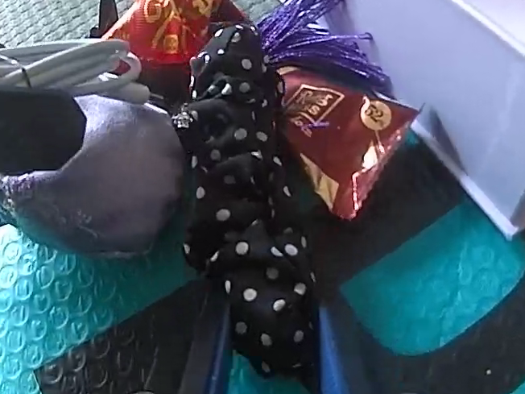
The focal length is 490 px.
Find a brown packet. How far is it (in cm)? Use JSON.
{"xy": [344, 132], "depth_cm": 13.5}
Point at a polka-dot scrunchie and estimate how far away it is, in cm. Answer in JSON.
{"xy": [245, 241], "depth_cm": 11.9}
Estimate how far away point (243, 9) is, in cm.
20.1
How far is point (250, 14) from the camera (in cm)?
20.0
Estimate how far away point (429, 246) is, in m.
0.137
